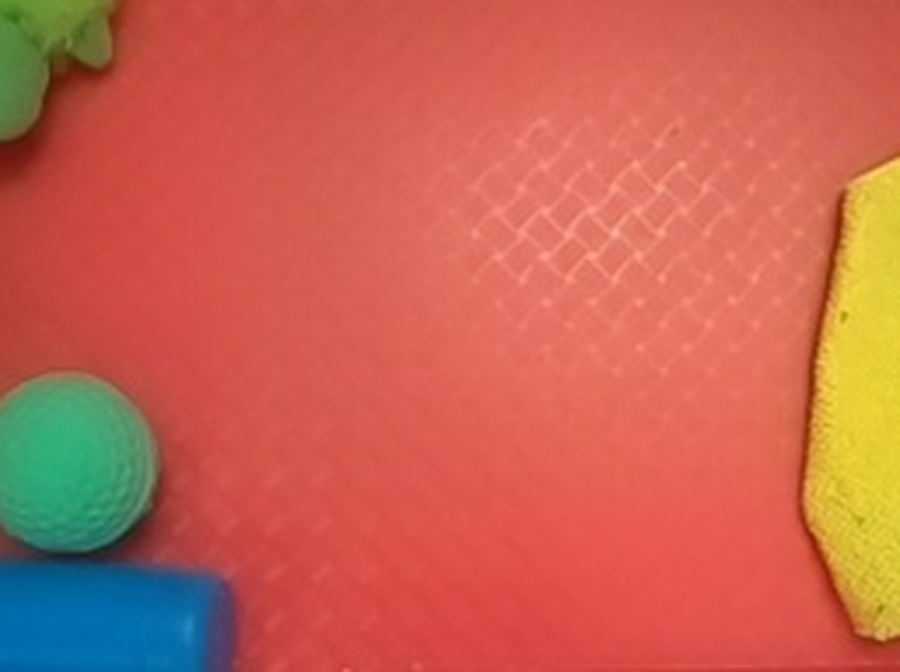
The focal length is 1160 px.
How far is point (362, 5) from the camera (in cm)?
29.2
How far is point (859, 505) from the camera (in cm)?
27.4
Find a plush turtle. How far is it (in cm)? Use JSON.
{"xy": [5, 15], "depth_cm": 26.6}
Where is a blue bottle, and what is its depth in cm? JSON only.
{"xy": [19, 638], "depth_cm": 25.0}
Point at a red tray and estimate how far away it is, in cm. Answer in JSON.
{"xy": [548, 253], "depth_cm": 28.8}
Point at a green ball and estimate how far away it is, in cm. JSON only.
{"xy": [61, 463], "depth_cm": 24.9}
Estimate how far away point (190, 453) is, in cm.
28.2
